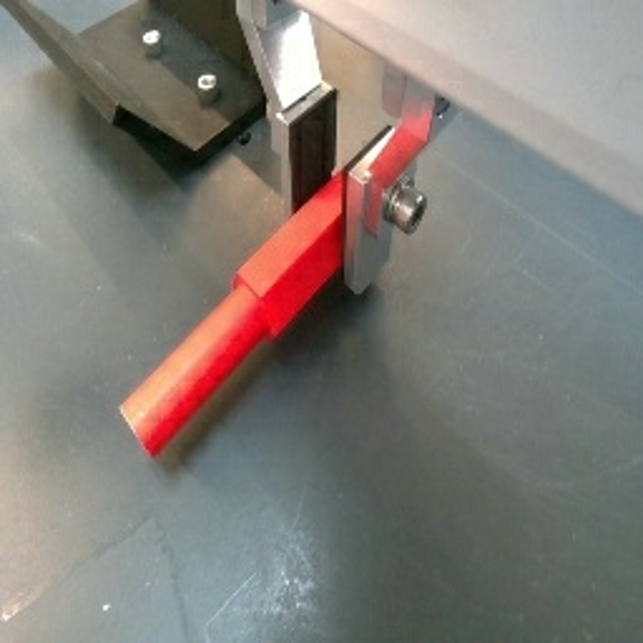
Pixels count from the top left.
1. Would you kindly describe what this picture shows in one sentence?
A metal gripper holds a red peg-like part above a dark, scuffed surface, with a black bracket and bolts in the background.
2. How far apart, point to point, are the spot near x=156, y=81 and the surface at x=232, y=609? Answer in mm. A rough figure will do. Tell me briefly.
About 193 millimetres.
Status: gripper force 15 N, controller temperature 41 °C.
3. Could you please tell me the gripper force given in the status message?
15 N
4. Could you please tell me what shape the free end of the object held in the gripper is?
A cylinder
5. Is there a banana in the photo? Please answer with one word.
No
